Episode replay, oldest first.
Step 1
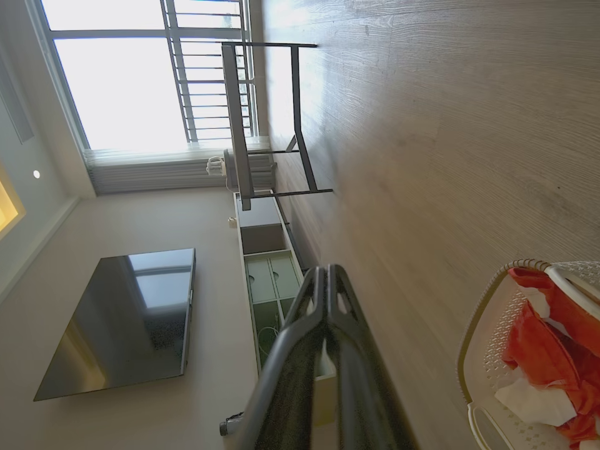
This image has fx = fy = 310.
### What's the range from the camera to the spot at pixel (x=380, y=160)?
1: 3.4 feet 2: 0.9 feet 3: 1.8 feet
1: 3.4 feet

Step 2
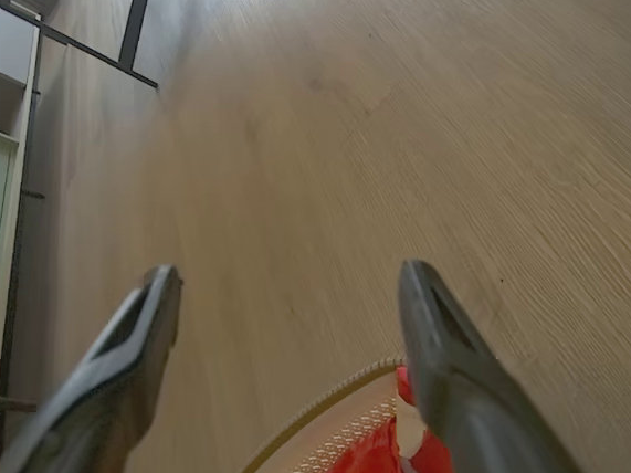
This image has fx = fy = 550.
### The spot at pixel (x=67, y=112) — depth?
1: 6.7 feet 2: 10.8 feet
1: 6.7 feet

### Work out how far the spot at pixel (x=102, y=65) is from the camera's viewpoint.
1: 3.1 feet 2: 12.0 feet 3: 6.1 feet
3: 6.1 feet

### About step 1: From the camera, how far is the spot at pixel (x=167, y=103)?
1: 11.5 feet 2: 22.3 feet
1: 11.5 feet

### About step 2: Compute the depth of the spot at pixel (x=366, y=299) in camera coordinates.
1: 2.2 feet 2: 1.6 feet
1: 2.2 feet

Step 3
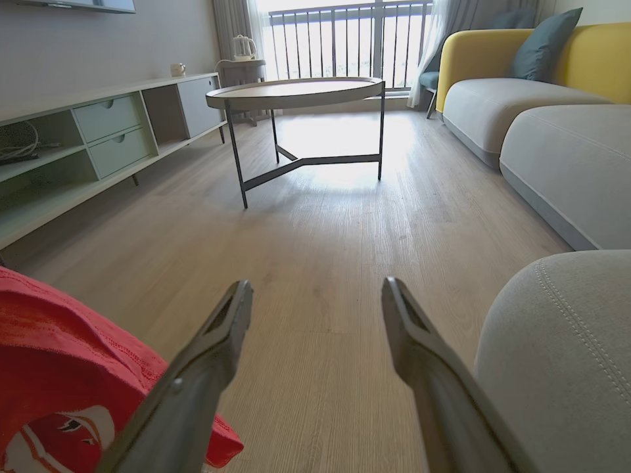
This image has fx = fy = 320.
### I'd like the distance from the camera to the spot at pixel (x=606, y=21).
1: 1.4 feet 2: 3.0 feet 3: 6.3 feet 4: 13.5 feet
3: 6.3 feet

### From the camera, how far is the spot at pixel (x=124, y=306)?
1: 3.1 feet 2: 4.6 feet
1: 3.1 feet

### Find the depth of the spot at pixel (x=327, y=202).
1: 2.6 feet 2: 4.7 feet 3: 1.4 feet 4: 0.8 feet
2: 4.7 feet

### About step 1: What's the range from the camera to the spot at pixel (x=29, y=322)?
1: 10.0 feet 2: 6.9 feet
2: 6.9 feet

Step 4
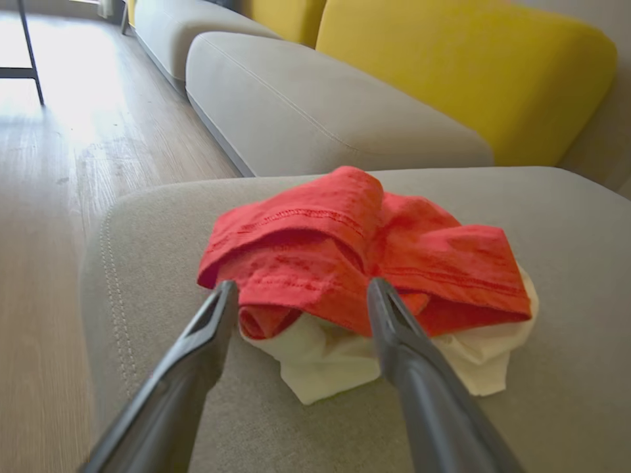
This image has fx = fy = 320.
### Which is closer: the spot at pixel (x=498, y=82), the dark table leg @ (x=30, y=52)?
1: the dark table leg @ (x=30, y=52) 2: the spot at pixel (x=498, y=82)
2: the spot at pixel (x=498, y=82)

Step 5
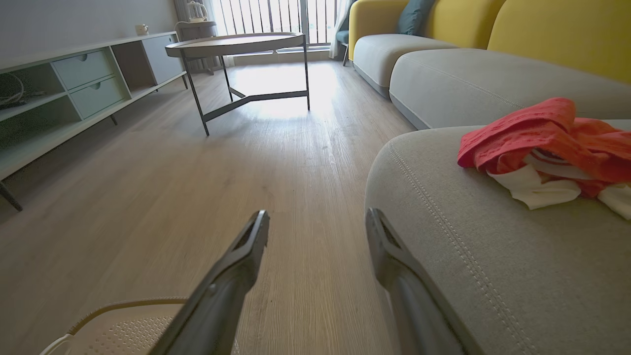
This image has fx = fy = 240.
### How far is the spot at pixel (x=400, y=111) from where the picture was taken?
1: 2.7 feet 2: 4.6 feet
2: 4.6 feet

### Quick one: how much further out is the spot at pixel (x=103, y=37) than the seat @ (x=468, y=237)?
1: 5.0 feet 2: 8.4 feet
1: 5.0 feet

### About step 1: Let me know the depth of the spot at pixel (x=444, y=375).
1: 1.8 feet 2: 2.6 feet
2: 2.6 feet

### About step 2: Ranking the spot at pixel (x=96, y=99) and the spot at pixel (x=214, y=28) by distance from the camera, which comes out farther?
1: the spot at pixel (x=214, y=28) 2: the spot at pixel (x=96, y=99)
2: the spot at pixel (x=96, y=99)

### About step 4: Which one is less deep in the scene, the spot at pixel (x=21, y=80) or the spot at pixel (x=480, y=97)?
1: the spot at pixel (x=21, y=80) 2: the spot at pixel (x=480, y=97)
2: the spot at pixel (x=480, y=97)

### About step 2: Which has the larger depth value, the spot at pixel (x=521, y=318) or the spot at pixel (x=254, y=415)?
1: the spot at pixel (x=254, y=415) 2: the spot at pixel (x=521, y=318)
1: the spot at pixel (x=254, y=415)

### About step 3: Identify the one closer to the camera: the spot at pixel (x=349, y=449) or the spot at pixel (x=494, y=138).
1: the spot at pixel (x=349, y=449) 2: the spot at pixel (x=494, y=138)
1: the spot at pixel (x=349, y=449)

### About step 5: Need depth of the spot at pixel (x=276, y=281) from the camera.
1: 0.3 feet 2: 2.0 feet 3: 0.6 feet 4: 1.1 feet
2: 2.0 feet

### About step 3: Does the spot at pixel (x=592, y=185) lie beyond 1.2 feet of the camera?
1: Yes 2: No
1: Yes

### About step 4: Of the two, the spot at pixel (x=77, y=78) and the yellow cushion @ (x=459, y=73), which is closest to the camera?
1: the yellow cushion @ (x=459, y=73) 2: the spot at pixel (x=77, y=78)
1: the yellow cushion @ (x=459, y=73)

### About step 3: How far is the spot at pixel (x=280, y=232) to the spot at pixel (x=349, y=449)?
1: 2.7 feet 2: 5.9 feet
1: 2.7 feet

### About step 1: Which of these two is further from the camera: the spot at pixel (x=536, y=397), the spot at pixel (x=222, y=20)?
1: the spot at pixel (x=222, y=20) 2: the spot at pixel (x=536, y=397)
1: the spot at pixel (x=222, y=20)

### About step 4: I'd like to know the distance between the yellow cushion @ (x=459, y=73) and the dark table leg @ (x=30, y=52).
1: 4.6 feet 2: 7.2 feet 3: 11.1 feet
1: 4.6 feet

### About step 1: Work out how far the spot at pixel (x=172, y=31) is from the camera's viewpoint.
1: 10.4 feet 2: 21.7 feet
1: 10.4 feet

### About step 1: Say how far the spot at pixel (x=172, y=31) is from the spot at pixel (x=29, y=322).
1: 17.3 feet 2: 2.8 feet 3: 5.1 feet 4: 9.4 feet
4: 9.4 feet

